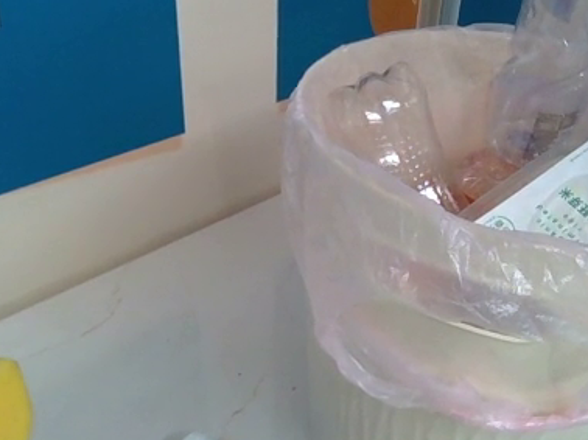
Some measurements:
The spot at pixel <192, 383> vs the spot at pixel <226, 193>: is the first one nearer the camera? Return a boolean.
True
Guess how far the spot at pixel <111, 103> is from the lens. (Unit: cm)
~57.7 cm.
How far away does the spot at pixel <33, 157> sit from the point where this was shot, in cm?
~55.5 cm.
